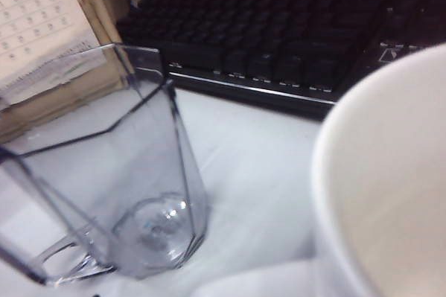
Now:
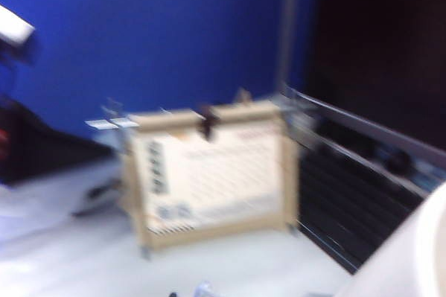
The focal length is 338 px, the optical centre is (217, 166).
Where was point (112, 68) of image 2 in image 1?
out of view
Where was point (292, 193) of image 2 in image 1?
[111, 31]
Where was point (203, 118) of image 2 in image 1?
out of view
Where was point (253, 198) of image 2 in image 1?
[59, 50]
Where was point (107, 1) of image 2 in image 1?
out of view
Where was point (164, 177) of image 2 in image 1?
out of view
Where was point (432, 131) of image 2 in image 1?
out of view
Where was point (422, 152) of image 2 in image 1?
out of view
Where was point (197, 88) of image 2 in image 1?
out of view
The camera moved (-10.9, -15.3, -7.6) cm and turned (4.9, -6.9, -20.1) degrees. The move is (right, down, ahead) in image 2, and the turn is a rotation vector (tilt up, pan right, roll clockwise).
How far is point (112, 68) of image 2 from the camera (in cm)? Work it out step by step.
Match in image 1: out of view, so can't triangulate
Depth ≈ 52.2 cm
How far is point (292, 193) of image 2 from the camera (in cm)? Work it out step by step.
Match in image 1: (111, 31)
Lens distortion: small
With the camera's turn undone = (111, 31) rotated by (-4.9, 6.9, 20.1) degrees = (201, 46)
Shift in y = 46 − 193 = -147 px
Pixels from centre = 46 − 166 = -120 px
Depth = (focal length × move down − pixels from centre × move ahead) / shift = (338 × (-15.3) − (-120) × (-7.6)) / (-147) = (-5171.4 − 912) / (-147) = -6083.4 / (-147) = 41.4 cm
